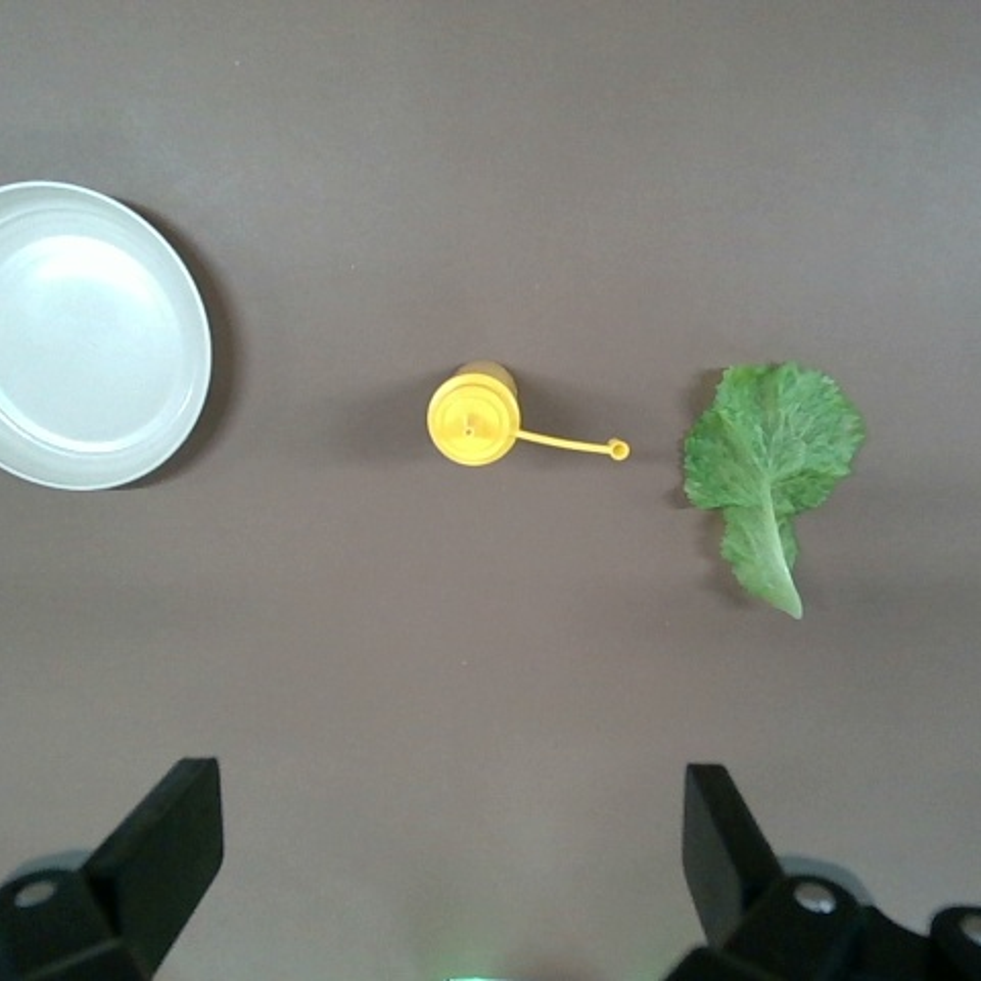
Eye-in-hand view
### To point the jaws dead-on at the leaf at (777, 440), how much should they move horizontally and vertically in the gripper's frame? Report lengths in millimeters. Use a full sentence.
In its own frame, the gripper should go toward the leaf at (777, 440) by 192 millimeters right and 53 millimeters up.

### Distance the end effector must still advance to come level with the leaf at (777, 440)? Report lengths in millimeters. Use a full sentence.
The remaining forward travel before the fingers are even with the leaf at (777, 440) is 371 millimeters.

